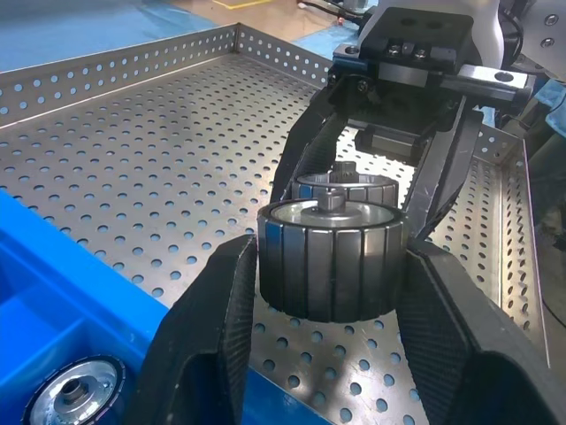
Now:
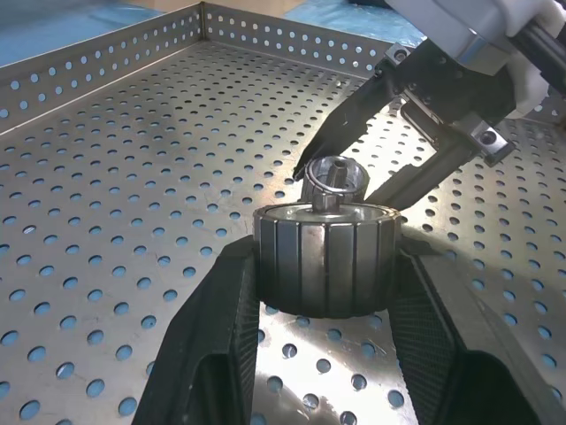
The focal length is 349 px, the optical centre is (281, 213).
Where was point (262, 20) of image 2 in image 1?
[284, 45]
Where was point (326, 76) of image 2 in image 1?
hidden
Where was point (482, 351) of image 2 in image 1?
on the gripper
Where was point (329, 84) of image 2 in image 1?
hidden
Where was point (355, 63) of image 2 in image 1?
hidden
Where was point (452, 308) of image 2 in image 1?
on the gripper
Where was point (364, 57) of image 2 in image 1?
hidden
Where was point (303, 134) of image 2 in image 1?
hidden
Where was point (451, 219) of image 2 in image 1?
hidden
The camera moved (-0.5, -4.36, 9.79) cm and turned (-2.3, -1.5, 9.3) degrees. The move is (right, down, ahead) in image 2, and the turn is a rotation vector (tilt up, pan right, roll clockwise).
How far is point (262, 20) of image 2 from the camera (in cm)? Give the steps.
Same point in image 1: (284, 45)
Lens distortion: small
Corrected for the turn = (284, 45) rotated by (2.3, 1.5, -9.3) degrees = (264, 29)
Disparity in y = 29 - 20 = 9 px, too small to triangulate
Estimated depth ≈ 37.7 cm
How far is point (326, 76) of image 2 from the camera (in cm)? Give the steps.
Same point in image 1: hidden, so can't triangulate
Estimated depth ≈ 35.6 cm
